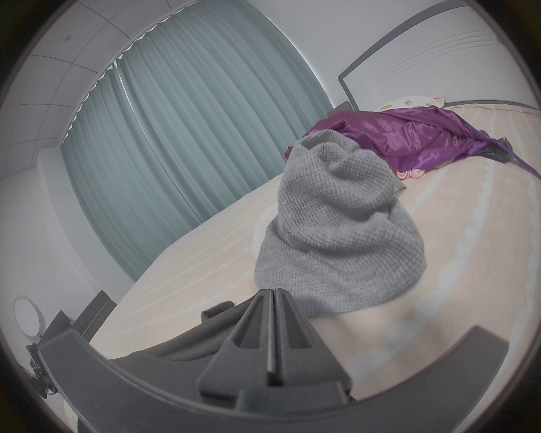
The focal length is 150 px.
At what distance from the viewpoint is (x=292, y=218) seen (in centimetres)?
11.3

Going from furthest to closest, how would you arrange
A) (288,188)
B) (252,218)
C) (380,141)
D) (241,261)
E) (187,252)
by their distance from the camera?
(187,252)
(252,218)
(241,261)
(380,141)
(288,188)

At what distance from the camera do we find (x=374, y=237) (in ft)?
0.247

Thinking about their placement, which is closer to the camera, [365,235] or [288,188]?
[365,235]

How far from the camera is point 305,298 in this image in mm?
105

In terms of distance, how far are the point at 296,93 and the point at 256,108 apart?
1.368ft

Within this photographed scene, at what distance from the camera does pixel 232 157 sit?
1.222 meters

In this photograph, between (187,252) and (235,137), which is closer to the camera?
(187,252)

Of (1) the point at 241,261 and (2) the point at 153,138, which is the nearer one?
(1) the point at 241,261

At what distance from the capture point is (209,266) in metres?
0.301

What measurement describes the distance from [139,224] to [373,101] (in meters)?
2.481

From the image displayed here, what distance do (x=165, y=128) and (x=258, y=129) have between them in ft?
2.919

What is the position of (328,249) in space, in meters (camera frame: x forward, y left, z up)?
(0.094, -0.040, -0.023)

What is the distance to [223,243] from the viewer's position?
1.278 feet

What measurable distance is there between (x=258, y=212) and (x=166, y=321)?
36.4 centimetres

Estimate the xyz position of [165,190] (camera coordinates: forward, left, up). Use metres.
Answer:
(1.257, 1.041, 0.255)

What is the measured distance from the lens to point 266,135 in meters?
1.195

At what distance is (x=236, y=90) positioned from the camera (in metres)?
1.024

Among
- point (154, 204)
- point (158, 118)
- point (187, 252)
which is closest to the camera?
point (187, 252)

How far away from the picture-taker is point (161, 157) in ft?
3.753

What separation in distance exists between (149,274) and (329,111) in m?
1.954

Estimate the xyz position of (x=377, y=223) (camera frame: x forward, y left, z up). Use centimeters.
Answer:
(7.6, -6.5, -0.4)

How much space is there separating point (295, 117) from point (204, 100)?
840 millimetres
